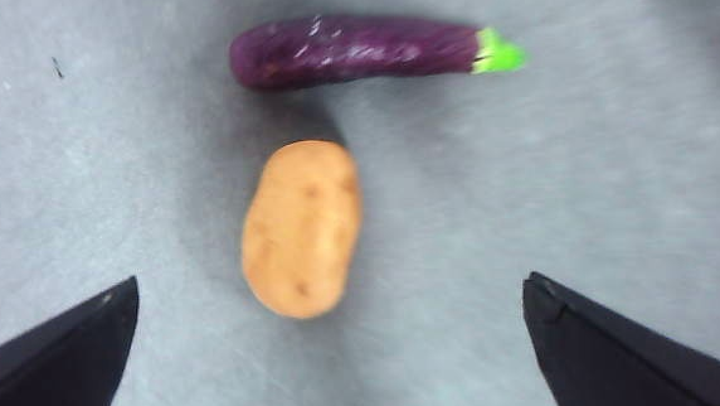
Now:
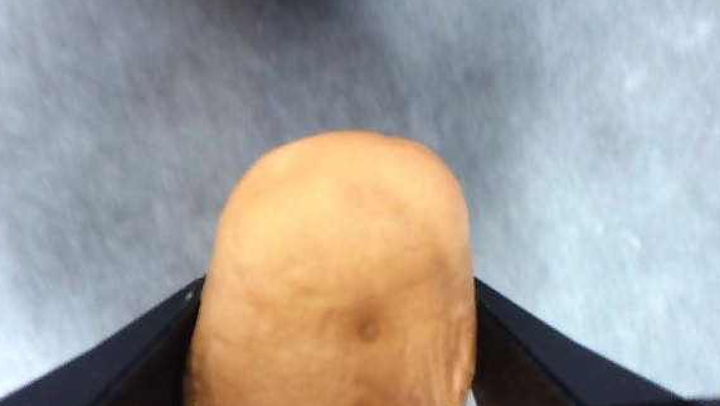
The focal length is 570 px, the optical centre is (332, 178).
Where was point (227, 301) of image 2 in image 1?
[264, 192]
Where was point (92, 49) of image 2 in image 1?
[217, 130]
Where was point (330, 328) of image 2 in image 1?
[296, 196]
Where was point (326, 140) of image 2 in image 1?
[301, 147]
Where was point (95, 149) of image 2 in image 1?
[213, 170]
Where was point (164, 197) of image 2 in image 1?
[239, 191]
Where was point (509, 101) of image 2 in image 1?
[387, 156]
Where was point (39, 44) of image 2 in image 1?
[196, 128]
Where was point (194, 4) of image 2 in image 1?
[259, 114]
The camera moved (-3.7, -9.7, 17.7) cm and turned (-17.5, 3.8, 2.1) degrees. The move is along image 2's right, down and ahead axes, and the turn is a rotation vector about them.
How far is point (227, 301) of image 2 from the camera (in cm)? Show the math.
Match in image 1: (264, 192)
Lens distortion: small
Corrected for the turn = (264, 192) rotated by (17.5, -3.8, -2.1) degrees = (219, 16)
Parallax in y = 16 − 301 = -285 px
Pixels from centre = 16 − 178 = -162 px
Depth = (focal length × move down − pixels from centre × move ahead) ÷ parallax = (570 × (-9.7) − (-162) × 17.7) ÷ (-285) = (-5529 − (-2867.4)) ÷ (-285) = -2661.6 ÷ (-285) = 9.3 cm
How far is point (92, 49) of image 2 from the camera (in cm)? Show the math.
Match in image 1: (217, 130)
Lens distortion: small
Corrected for the turn = (217, 130) rotated by (17.5, -3.8, -2.1) degrees = (161, -53)
Parallax in y = -53 − 49 = -102 px
Pixels from centre = -53 − 178 = -231 px
Depth = (focal length × move down − pixels from centre × move ahead) ÷ parallax = (570 × (-9.7) − (-231) × 17.7) ÷ (-102) = (-5529 − (-4088.7)) ÷ (-102) = -1440.3 ÷ (-102) = 14.1 cm
